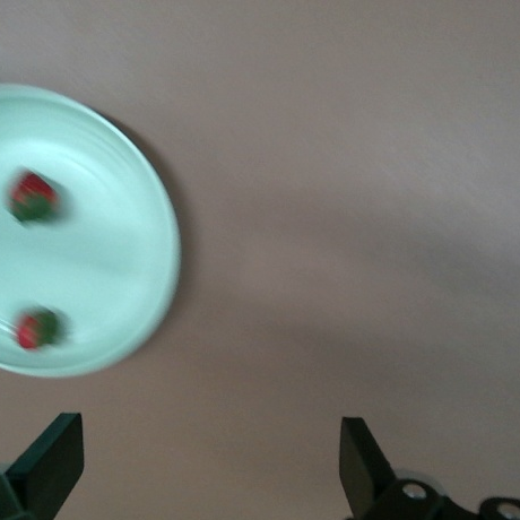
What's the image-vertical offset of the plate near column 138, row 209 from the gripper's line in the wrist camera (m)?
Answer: Looks like 0.10 m up.
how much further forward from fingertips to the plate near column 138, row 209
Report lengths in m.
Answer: The plate near column 138, row 209: 0.15 m.
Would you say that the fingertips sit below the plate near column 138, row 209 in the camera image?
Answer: Yes.
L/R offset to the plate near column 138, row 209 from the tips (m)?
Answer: 0.06 m left, roughly.
